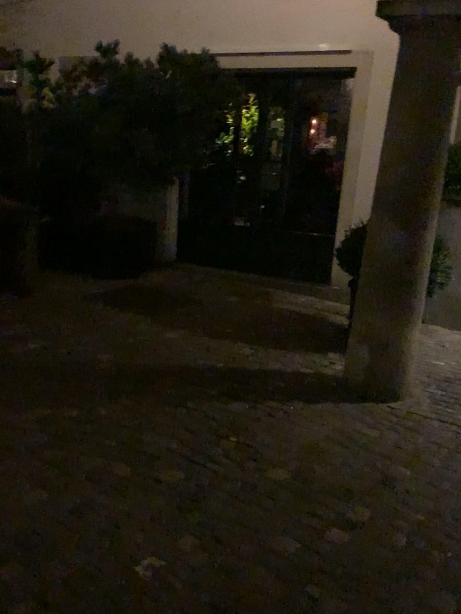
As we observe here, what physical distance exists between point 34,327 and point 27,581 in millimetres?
2820

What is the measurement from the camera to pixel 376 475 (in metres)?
3.18

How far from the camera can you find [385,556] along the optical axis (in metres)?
2.54

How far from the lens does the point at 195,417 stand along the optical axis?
11.8 ft

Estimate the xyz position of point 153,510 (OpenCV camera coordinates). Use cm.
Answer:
(-31, 81, 267)

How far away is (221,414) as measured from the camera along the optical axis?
367 cm

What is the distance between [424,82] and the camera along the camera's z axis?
376 cm

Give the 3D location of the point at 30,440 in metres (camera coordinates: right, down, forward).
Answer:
(-0.92, 0.62, 3.12)

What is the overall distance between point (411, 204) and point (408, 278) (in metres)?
0.43

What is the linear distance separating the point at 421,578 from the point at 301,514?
540 mm

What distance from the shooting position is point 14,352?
424cm

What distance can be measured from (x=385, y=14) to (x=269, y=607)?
3.09 meters

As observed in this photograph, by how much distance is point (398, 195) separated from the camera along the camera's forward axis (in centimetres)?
396

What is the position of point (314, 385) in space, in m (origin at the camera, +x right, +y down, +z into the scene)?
(0.52, 0.48, 4.21)

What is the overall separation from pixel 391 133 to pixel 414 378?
160 cm

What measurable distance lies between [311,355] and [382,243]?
110cm

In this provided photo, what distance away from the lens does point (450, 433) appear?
12.3 ft

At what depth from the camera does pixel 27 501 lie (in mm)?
2620
